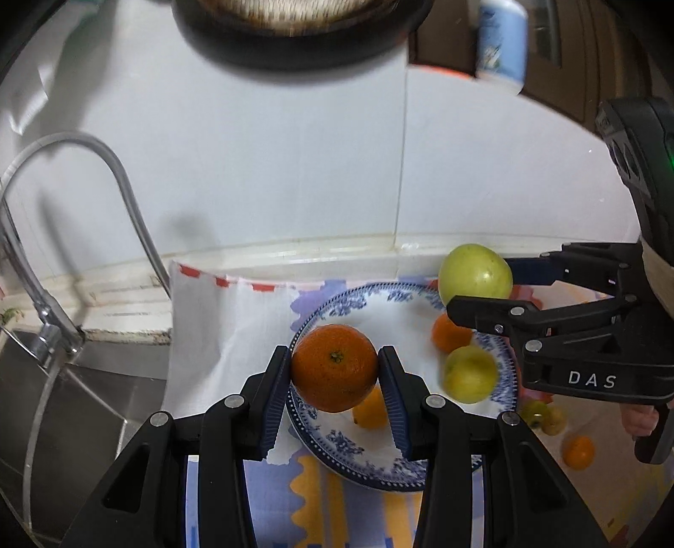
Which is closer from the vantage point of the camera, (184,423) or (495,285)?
(184,423)

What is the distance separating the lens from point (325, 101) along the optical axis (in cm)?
19.5

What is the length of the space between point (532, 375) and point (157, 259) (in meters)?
0.25

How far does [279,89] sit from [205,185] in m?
0.12

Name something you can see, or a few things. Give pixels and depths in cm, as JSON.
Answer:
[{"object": "blue-and-white plate", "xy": [333, 307], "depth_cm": 27.2}, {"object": "white tiled wall", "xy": [295, 167], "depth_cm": 23.4}, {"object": "apple", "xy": [475, 271], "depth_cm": 13.6}]

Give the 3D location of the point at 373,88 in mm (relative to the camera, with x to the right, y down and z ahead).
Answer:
(32, -167, 189)

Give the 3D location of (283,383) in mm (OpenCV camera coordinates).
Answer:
(-21, 43, 94)

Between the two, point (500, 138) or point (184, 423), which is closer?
point (184, 423)

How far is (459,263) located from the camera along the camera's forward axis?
143 mm

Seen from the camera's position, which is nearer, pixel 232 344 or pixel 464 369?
pixel 464 369

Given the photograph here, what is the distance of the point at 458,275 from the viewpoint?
0.465 feet

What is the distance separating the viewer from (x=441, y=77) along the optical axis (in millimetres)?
180

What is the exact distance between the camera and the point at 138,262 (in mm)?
277

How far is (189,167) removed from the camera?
217 mm

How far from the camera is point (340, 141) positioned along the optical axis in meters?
0.22

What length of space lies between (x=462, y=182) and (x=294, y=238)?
0.648 feet

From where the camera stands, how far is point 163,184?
8.72 inches

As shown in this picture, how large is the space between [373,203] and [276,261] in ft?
0.40
